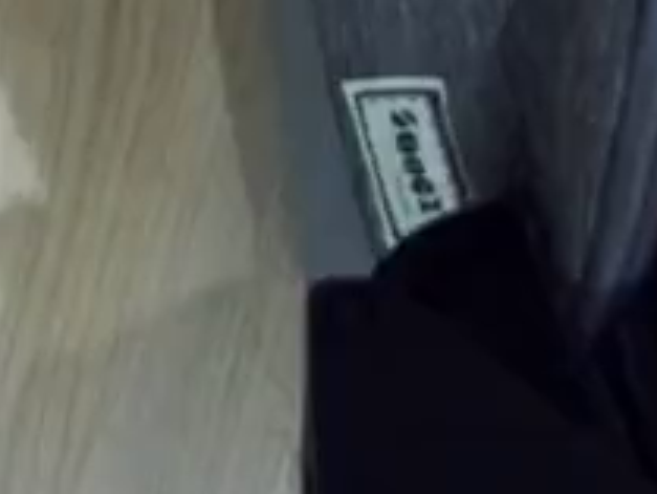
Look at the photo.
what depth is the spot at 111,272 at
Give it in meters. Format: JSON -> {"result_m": 0.243}
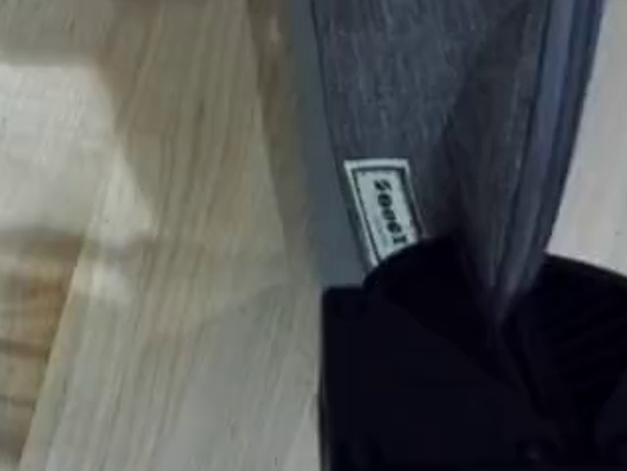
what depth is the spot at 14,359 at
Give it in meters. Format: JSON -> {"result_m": 0.230}
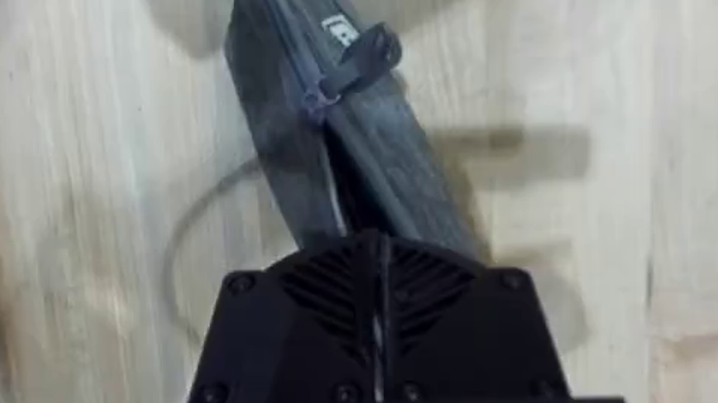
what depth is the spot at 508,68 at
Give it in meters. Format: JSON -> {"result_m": 0.307}
